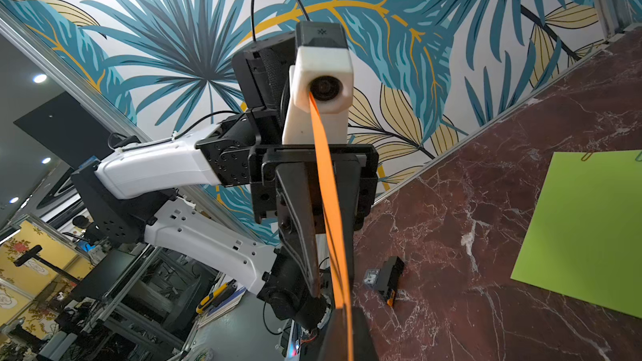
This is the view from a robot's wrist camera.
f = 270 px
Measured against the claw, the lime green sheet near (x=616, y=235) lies right.
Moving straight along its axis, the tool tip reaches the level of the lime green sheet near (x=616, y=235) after 182 millimeters.
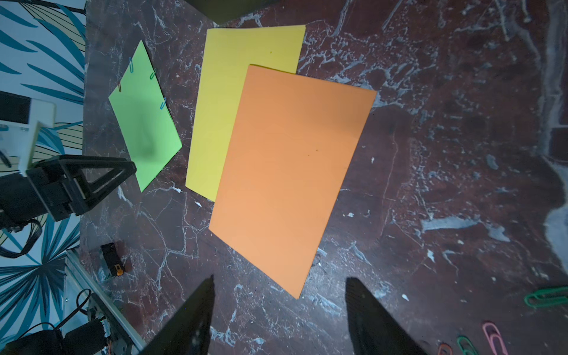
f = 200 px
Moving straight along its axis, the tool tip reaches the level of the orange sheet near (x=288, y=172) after 134 millimeters.
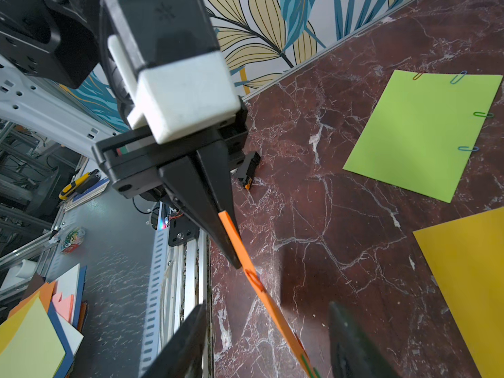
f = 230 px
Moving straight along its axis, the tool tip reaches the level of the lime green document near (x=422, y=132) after 287 millimeters.
